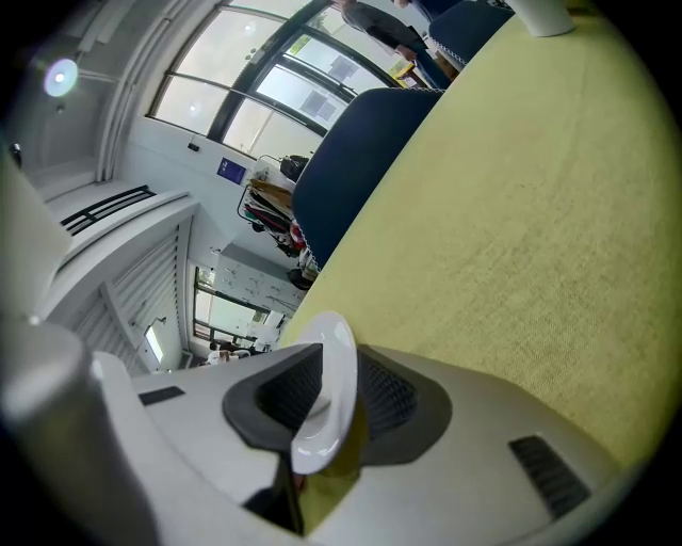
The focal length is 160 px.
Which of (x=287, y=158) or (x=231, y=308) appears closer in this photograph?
(x=287, y=158)

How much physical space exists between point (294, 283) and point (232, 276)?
1.43 m

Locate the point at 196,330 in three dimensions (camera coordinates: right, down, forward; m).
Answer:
(-4.819, 2.011, 4.203)

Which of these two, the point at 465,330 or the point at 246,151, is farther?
the point at 246,151

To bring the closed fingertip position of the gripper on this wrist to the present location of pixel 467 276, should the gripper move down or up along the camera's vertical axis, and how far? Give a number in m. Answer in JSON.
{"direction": "up", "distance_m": 0.049}

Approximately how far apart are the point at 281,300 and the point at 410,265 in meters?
3.27

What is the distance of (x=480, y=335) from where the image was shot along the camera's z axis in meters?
0.06

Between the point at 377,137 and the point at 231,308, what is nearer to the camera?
the point at 377,137

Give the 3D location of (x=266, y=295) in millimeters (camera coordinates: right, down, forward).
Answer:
(-1428, 501, 3002)

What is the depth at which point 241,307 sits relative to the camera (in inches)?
154.86

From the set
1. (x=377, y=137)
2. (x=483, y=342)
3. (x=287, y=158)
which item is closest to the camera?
(x=483, y=342)

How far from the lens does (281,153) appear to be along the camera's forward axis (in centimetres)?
228.9

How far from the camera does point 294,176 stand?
196.5 cm

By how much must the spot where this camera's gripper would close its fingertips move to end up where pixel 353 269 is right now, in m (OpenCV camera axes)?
(0.023, -0.055, 0.080)

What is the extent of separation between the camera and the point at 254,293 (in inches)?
115.17

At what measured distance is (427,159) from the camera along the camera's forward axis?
5.50 inches

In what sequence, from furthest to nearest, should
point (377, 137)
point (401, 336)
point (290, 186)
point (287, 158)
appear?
point (290, 186)
point (287, 158)
point (377, 137)
point (401, 336)

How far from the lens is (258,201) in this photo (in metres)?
2.03

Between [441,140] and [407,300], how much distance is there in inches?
6.86

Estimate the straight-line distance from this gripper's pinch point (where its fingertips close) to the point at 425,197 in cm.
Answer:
14.7

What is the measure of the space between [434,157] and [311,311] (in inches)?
10.21

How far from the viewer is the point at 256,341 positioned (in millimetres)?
4253

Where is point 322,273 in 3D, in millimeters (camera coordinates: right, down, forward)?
(-28, 5, 265)

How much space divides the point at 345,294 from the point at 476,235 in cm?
13.6

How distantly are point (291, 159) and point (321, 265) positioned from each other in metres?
2.26

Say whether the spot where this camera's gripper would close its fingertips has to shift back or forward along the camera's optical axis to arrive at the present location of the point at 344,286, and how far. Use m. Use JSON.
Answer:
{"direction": "forward", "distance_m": 0.082}

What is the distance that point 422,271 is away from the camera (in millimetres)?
107
